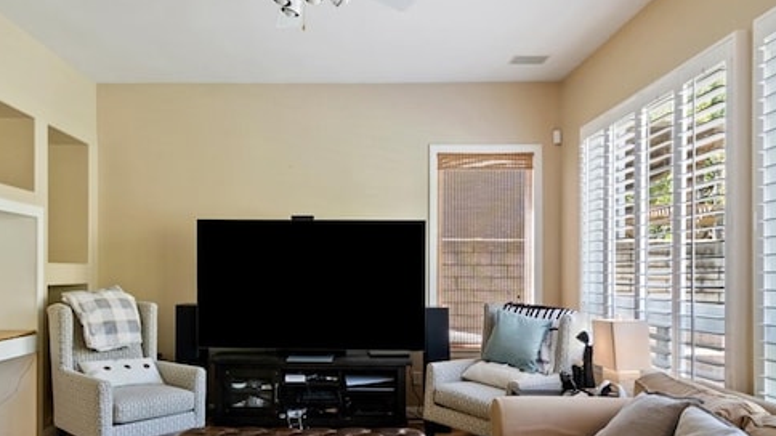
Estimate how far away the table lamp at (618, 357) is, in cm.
267.2
